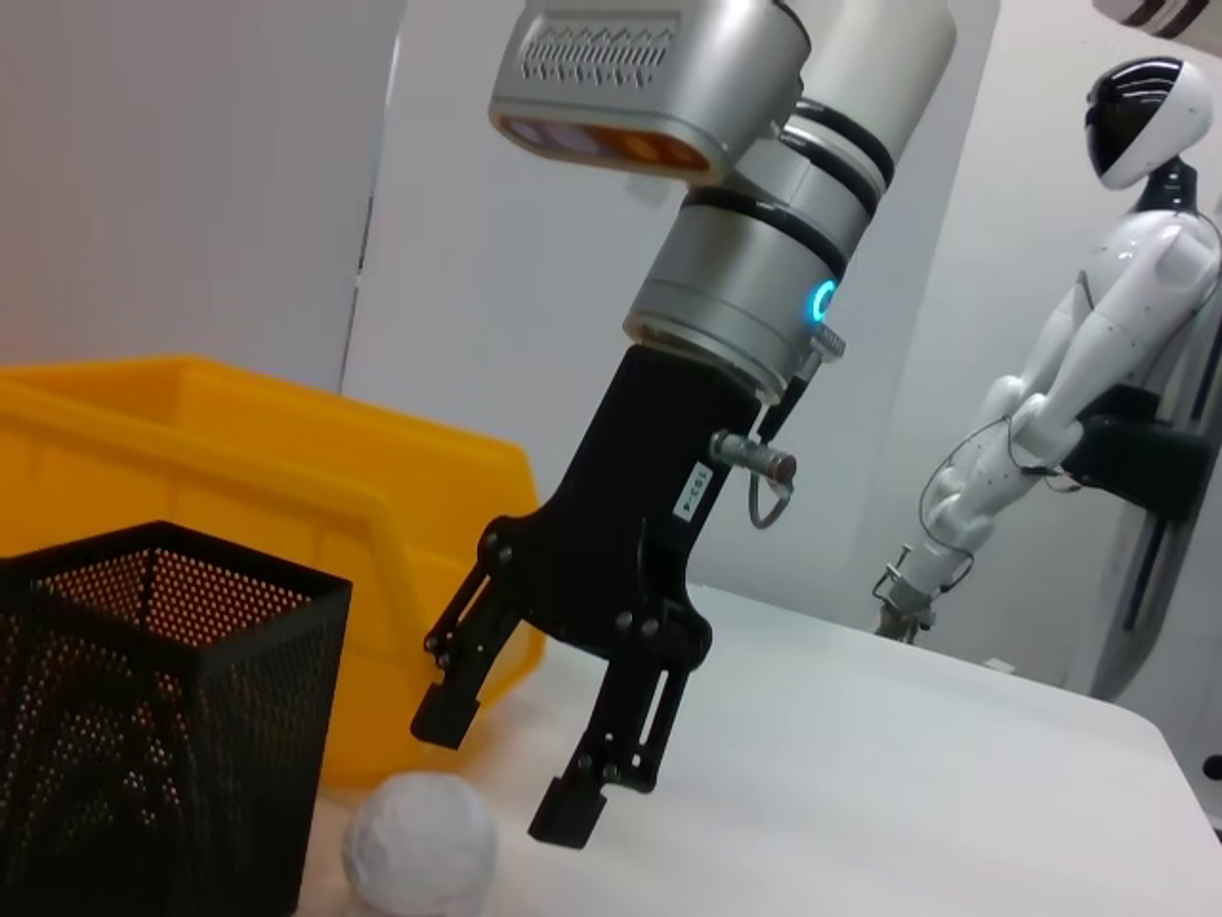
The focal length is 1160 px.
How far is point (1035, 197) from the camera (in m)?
2.368
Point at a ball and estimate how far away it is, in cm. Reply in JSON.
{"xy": [422, 835], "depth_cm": 35.9}
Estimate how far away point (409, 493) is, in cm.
55.0
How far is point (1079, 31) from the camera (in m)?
2.299
